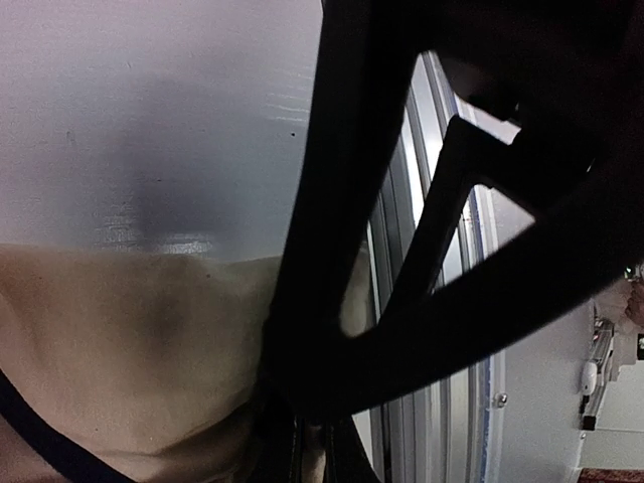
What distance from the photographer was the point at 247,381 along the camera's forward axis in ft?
0.318

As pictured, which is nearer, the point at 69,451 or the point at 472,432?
the point at 69,451

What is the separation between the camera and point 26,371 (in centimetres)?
6.1

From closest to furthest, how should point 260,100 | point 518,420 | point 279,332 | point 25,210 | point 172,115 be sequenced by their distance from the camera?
point 279,332 < point 25,210 < point 172,115 < point 260,100 < point 518,420

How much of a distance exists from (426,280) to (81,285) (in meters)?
0.099

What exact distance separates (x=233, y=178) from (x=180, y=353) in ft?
0.200

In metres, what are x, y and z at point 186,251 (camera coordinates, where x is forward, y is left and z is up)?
(0.104, 0.040, -0.005)

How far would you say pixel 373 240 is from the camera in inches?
6.29

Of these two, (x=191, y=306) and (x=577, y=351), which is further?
(x=577, y=351)

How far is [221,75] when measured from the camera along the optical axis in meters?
0.118

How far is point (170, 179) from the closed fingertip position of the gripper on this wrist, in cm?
8.5

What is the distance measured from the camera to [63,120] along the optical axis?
3.26 inches

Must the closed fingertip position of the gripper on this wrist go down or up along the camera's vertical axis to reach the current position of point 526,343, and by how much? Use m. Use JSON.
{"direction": "down", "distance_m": 0.035}

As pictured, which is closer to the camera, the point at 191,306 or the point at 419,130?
the point at 191,306

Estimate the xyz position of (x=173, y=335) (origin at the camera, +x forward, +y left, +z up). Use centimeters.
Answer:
(8.7, 3.8, -2.8)

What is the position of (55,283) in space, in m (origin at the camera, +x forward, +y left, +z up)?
(0.072, 0.067, -0.012)

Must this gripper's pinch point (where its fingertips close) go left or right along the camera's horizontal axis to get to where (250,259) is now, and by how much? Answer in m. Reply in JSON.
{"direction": "left", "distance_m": 0.021}

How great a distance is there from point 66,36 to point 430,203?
0.135 m

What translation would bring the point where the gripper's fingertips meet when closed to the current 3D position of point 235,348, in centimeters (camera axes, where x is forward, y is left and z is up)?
(0.4, 2.2, 1.9)

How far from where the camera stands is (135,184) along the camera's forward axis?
96mm

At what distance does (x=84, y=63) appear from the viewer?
86mm

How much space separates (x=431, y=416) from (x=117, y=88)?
19.5 centimetres

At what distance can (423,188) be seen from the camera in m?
0.162

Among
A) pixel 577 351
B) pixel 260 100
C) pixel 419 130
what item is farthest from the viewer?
pixel 577 351

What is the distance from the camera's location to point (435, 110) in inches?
7.10

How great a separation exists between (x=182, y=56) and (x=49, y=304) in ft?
0.309

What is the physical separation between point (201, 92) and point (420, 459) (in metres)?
0.200
